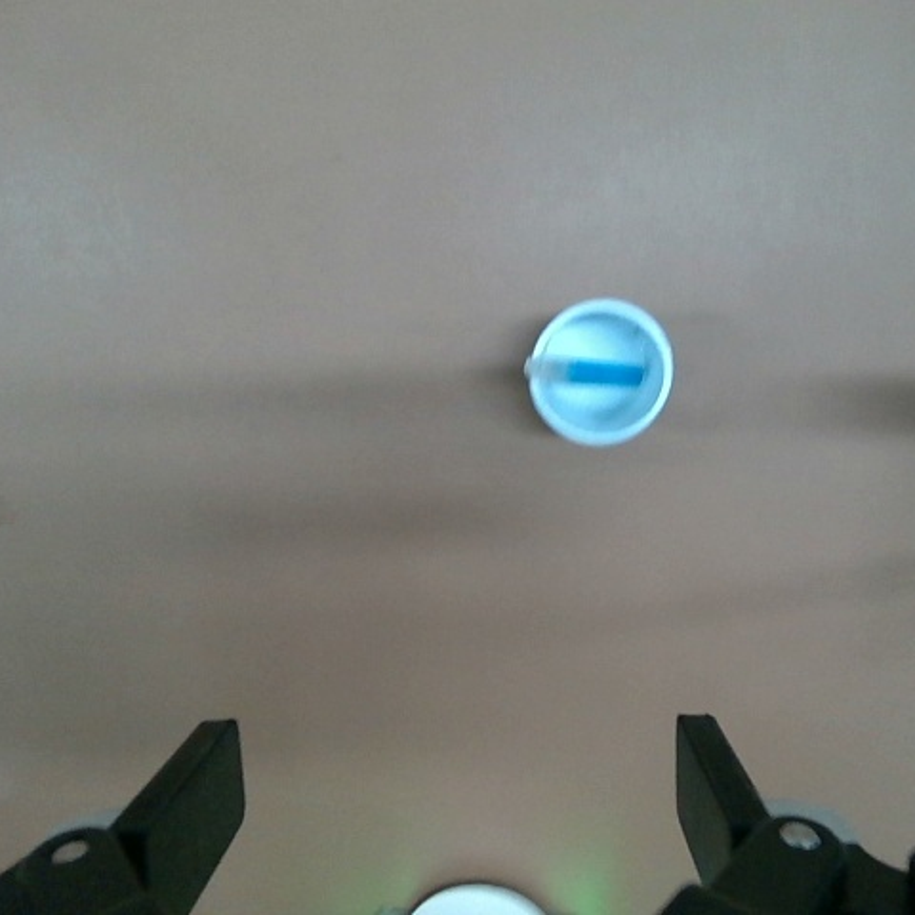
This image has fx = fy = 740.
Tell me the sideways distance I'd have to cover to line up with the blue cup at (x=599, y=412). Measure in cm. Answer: 8.3 to the right
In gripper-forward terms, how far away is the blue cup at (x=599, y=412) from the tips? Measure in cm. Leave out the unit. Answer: 39.6
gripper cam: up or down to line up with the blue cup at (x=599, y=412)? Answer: up
